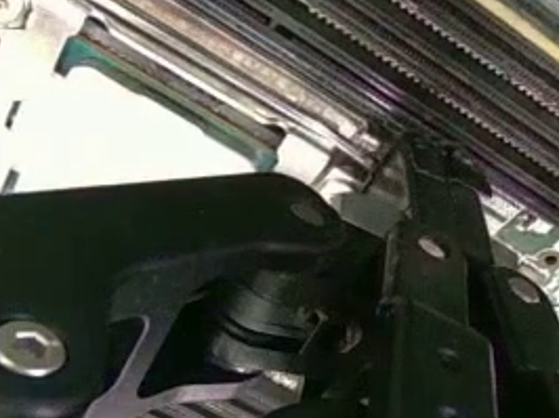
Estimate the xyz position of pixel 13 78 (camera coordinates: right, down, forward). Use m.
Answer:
(-0.048, -0.024, 0.158)

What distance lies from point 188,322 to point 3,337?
0.122 feet

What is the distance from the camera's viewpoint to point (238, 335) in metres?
0.110

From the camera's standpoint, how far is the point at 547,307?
11.8 centimetres

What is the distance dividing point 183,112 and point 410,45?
4.3 cm

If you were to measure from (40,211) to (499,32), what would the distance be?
8.0cm

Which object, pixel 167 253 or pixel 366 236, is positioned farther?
pixel 366 236

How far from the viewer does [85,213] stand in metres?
0.092

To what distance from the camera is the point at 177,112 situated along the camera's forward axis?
6.07 inches

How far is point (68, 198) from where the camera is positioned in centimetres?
9.3

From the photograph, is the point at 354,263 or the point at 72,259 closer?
the point at 72,259

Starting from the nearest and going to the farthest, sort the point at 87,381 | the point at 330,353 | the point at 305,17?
the point at 87,381, the point at 330,353, the point at 305,17

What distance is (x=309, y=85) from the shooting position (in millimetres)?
150

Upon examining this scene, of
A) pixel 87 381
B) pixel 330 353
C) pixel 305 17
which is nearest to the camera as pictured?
pixel 87 381

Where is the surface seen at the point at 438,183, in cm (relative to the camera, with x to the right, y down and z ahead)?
(2.7, -0.4, 13.8)

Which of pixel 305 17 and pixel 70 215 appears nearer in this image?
pixel 70 215

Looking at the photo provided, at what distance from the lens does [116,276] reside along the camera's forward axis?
0.282 feet

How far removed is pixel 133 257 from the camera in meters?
0.090

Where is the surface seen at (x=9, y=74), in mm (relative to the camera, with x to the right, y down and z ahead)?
(-48, -24, 157)

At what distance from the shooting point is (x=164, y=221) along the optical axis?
98 mm

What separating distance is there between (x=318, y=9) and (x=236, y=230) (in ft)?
0.173

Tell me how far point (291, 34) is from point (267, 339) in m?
0.057

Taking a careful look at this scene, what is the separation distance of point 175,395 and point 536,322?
50 mm
